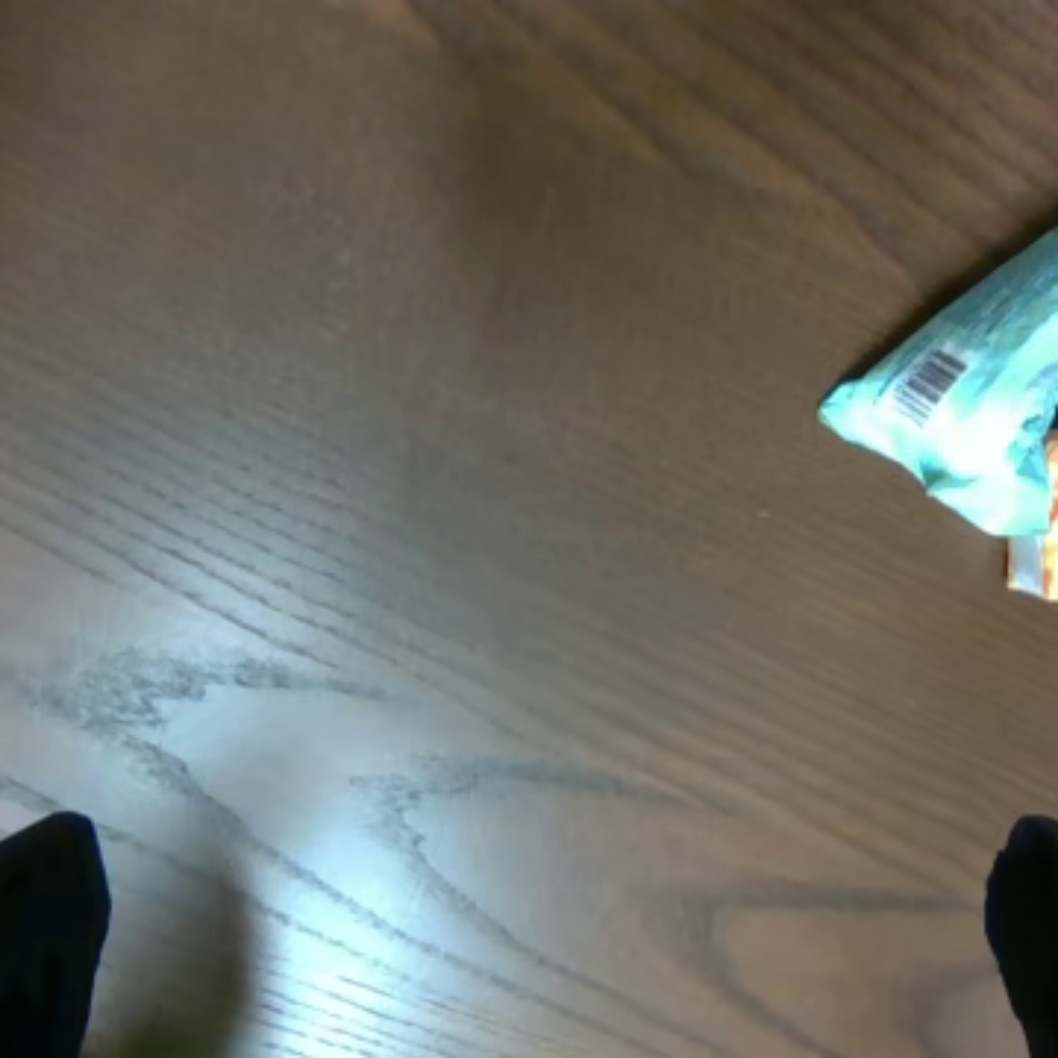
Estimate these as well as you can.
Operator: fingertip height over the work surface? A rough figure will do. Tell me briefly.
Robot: To bring its tips level with the work surface, the hand must descend 204 mm.
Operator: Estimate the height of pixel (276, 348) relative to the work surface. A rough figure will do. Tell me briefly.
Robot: Relative to the work surface, the height of pixel (276, 348) is 0 mm.
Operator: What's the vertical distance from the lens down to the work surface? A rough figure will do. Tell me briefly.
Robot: The lens's height over the work surface is 292 mm.
